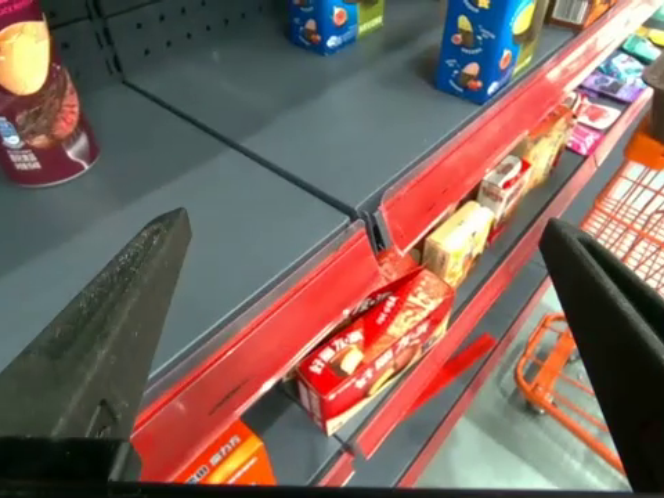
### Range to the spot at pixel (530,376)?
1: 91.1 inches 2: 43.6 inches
2

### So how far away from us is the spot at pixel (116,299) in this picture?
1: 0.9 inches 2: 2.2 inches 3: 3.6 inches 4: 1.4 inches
3

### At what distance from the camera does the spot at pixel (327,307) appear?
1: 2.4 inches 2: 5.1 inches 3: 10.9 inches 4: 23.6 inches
3

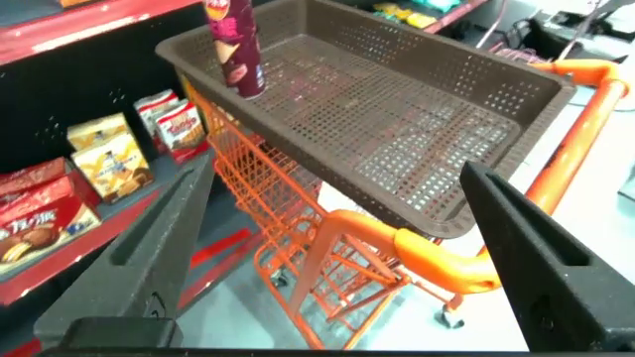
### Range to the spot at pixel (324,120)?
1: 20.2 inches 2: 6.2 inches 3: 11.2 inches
1

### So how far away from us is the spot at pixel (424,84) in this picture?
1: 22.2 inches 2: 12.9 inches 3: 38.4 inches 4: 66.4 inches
1

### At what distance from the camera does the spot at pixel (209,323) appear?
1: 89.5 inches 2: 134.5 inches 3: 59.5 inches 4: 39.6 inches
4

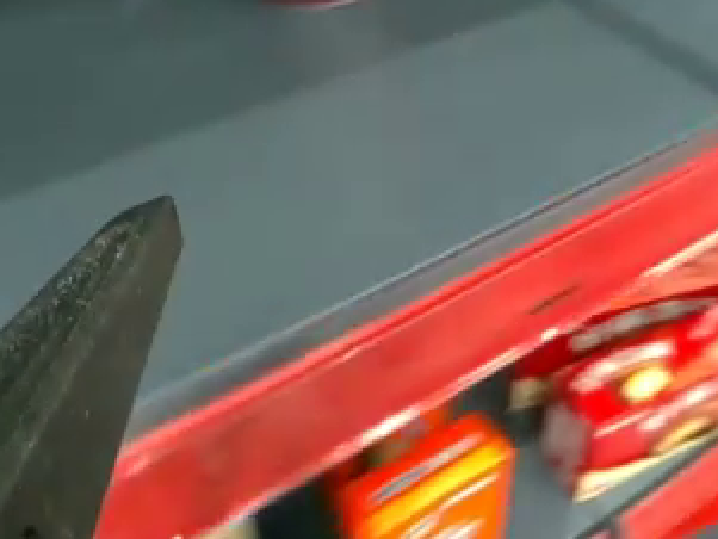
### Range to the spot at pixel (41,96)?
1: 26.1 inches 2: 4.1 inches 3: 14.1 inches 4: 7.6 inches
3

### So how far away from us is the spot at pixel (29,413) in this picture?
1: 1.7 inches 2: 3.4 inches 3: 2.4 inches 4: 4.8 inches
2

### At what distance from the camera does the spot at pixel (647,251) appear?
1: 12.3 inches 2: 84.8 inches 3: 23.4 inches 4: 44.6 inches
1

